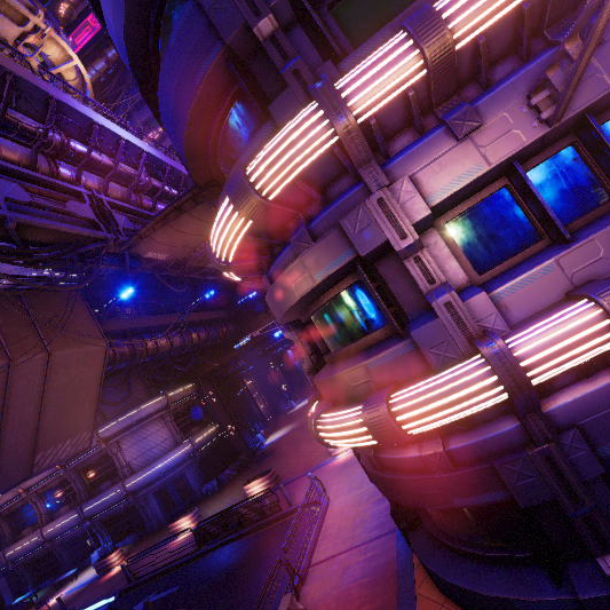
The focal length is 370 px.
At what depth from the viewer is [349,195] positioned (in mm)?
6512

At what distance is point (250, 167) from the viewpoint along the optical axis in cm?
643

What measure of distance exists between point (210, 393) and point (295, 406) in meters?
17.1

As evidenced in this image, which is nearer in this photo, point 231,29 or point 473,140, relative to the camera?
point 473,140

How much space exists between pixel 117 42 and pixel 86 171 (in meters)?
9.29

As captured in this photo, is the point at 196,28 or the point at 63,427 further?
the point at 63,427

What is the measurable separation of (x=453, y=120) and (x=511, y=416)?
16.0 feet

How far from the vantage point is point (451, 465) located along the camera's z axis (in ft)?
21.0

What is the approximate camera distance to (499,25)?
5.48 meters

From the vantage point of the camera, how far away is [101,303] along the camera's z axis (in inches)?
1604

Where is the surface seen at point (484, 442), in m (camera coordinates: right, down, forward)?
(2.97, 2.29, 6.13)

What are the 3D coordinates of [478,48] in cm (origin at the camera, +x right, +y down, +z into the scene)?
(259, -382, 562)

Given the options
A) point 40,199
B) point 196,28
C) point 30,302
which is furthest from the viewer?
point 30,302

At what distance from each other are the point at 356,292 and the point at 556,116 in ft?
13.5

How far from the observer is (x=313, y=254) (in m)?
6.88

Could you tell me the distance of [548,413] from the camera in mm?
5825

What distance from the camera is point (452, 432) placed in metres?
6.52

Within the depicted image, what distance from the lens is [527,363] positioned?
201 inches

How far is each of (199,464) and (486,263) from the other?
32127mm

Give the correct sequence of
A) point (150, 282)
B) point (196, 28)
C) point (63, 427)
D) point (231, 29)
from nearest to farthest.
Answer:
point (231, 29), point (196, 28), point (63, 427), point (150, 282)

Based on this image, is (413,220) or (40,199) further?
(40,199)

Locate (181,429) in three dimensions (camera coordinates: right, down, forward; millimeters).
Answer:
(-11184, 11276, 32502)

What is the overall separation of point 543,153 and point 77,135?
16.7 m
